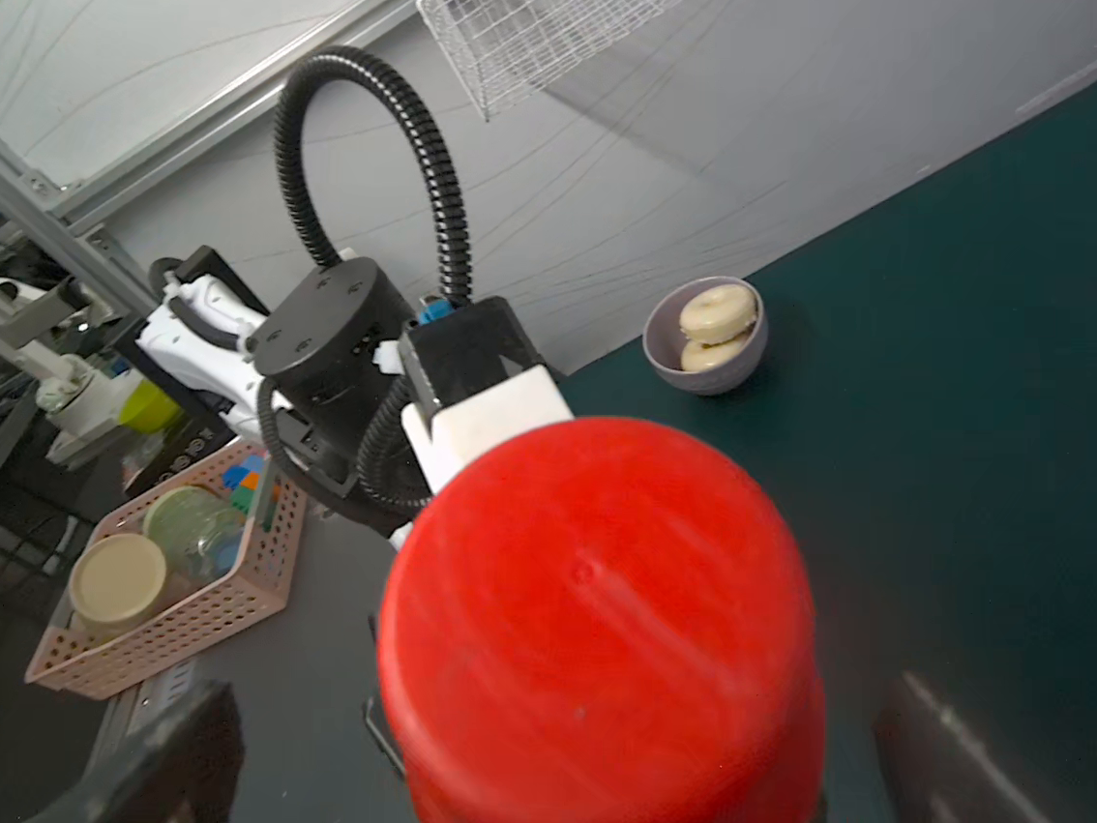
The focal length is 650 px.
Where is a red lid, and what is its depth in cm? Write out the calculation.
Pixel: (603, 696)
Opposite edges: (385, 709), (813, 656)
Apparent size = sqrt((813 - 385)^2 + (709 - 656)^2) = 431 px
True size ≈ 5.8 cm
Depth = focal length * true size / apparent size = 650 * 5.8 / 431 = 8.7 cm
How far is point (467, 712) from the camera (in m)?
0.086
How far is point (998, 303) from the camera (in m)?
0.563
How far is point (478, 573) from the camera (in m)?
0.100
